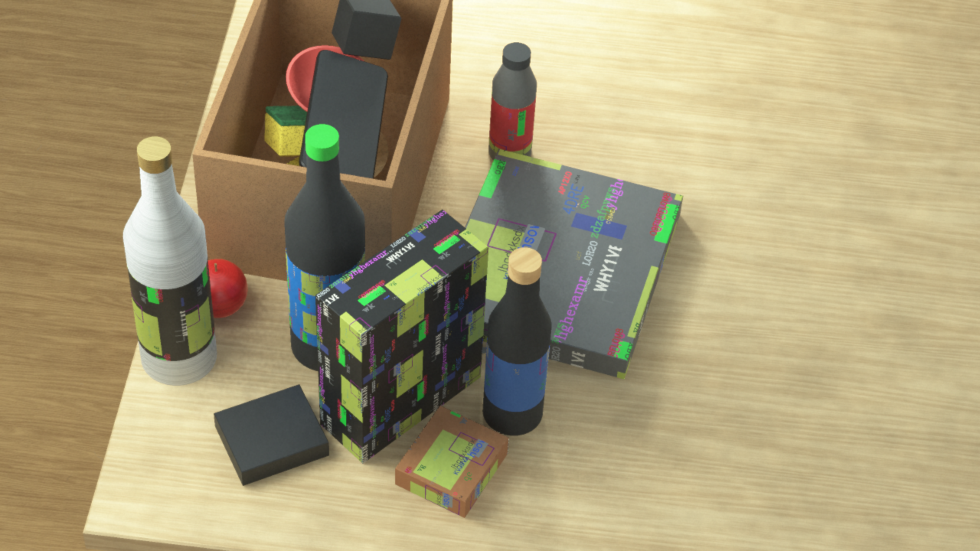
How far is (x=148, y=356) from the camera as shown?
6.620 ft

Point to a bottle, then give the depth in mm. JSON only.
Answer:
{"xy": [513, 102], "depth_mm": 2175}

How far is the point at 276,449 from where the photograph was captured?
1.97 meters

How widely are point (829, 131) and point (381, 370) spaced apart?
2.220 feet

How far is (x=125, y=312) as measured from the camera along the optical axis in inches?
117.47

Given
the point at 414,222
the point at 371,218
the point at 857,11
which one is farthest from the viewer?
the point at 857,11

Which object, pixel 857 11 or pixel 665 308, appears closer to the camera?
pixel 665 308

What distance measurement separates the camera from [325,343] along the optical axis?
1901mm

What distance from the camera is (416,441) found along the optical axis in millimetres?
1973

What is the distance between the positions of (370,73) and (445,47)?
0.11 metres

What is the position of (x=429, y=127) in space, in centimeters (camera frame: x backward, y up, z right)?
(-218.4, 15.8, -6.5)

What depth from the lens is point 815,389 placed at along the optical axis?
2.07 metres

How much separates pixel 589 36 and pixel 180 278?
682 mm

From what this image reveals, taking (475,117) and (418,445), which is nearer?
(418,445)

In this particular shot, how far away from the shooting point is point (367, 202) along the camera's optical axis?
6.609ft

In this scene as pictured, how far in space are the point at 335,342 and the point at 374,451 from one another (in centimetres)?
15.4

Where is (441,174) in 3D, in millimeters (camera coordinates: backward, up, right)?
(-2239, 111, -53)

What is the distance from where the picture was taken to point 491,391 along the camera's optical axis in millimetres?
1979
